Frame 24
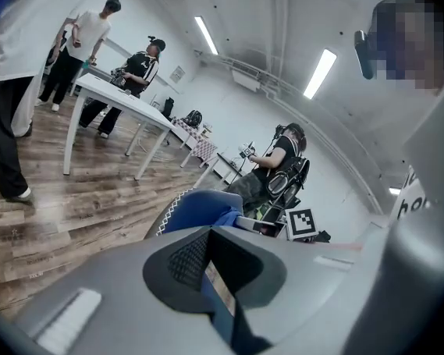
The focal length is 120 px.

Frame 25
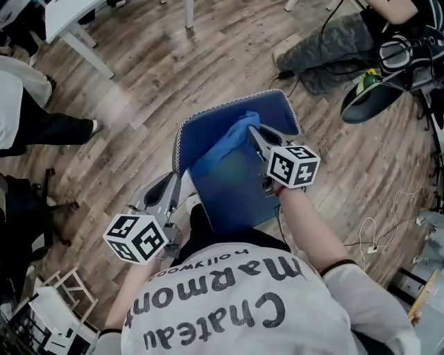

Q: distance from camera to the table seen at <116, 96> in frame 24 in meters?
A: 0.52
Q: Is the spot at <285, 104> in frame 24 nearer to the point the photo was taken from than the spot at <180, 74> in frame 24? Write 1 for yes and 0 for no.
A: 1
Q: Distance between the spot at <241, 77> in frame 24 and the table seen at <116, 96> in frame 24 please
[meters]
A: 3.48
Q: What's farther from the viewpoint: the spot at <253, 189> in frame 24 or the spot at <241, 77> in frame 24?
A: spot at <241, 77> in frame 24
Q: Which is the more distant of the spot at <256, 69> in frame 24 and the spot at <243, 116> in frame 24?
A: spot at <243, 116> in frame 24
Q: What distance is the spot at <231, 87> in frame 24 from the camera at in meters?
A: 3.37
